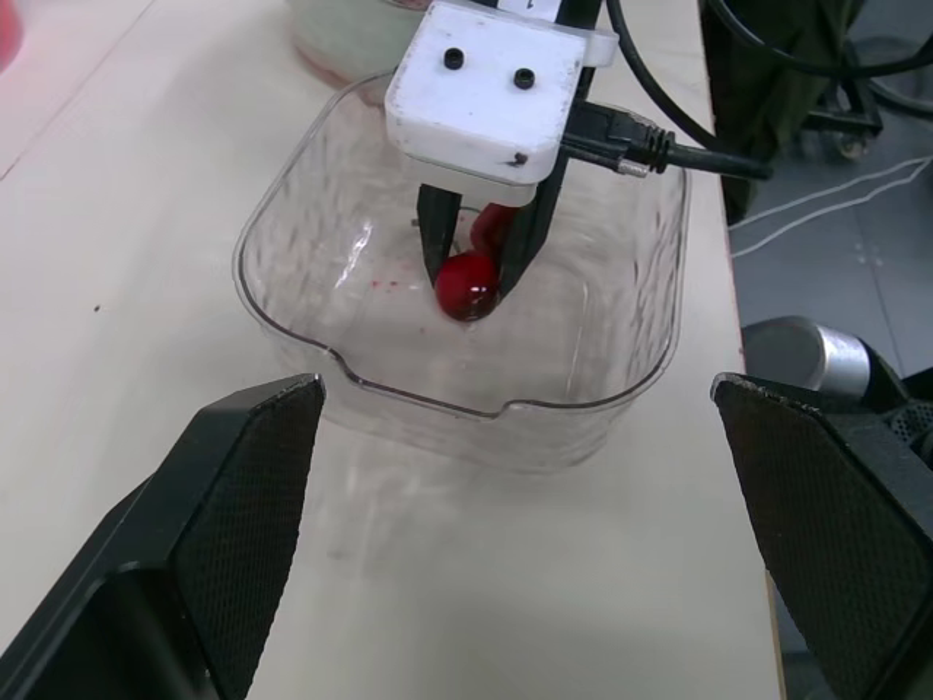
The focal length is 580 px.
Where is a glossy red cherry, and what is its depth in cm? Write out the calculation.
Position in the image: (468, 277)
Opposite edges: (466, 253), (466, 321)
Apparent size = 321 − 253 = 68 px
Actual size ≈ 3.1 cm
Depth = focal length × actual size / apparent size = 580 × 3.1 / 68 = 26.4 cm
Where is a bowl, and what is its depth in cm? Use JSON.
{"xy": [522, 387], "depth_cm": 25.3}
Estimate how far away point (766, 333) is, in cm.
42.8
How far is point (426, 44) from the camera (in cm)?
15.1
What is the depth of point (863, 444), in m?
0.07
